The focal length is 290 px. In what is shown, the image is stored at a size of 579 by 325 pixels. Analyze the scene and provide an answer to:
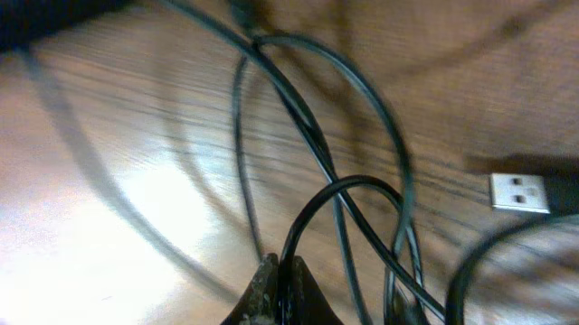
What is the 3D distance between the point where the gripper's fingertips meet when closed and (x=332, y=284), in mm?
37

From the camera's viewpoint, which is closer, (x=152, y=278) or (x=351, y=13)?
(x=351, y=13)

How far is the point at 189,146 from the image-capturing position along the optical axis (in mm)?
131

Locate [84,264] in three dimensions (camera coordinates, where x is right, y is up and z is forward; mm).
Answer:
(-136, -69, 196)

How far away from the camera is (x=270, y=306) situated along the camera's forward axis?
63 mm

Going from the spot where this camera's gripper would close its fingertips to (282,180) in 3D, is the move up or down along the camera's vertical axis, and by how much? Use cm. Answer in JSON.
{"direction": "up", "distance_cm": 2.7}

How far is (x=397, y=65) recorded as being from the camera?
0.090 m

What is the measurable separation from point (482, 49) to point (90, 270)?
0.793 ft

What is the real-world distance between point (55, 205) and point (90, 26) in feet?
0.402

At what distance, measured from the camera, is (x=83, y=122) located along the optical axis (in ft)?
0.512

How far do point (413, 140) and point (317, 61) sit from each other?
41 millimetres

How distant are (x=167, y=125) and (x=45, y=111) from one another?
92 millimetres

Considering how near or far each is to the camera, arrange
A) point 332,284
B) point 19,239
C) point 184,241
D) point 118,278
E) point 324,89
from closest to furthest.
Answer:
point 324,89, point 332,284, point 184,241, point 118,278, point 19,239

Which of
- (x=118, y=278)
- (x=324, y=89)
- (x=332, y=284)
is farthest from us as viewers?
(x=118, y=278)

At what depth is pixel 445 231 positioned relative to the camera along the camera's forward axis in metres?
0.098

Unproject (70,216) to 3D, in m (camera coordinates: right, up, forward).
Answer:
(-0.139, -0.035, 0.187)

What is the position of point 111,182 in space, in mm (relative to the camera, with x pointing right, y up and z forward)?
(-96, -12, 160)

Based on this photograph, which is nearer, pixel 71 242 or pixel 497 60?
pixel 497 60

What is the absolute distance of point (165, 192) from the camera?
0.146 metres

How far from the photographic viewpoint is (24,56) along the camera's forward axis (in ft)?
0.524

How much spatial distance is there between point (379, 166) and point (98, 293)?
8.25 inches

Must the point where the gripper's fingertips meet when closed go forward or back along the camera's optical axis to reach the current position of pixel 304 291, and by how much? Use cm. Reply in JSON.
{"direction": "back", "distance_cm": 2.7}

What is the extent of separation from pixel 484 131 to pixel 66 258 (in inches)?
10.06

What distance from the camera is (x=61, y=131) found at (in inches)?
6.52

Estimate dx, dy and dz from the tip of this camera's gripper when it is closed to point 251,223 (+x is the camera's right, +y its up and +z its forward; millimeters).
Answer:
(-16, 7, 35)

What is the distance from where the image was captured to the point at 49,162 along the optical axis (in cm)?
17.9

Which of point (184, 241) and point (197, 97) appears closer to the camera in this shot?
point (197, 97)
